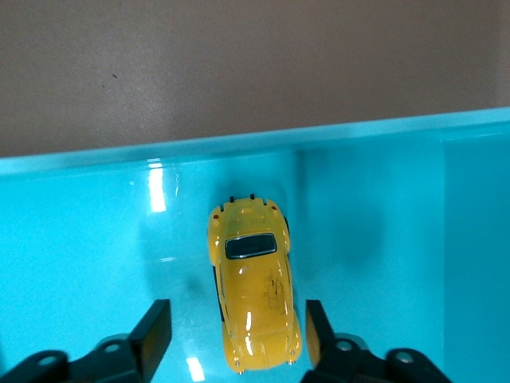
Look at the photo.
How far does the bin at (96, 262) sit to either side of the jaws?
3 inches to the left, roughly.
What about the yellow beetle car, within 0.5 inches of the jaw tips? (yes/no)
No.
From this vantage point, how far off is the bin?
That's 7 inches.
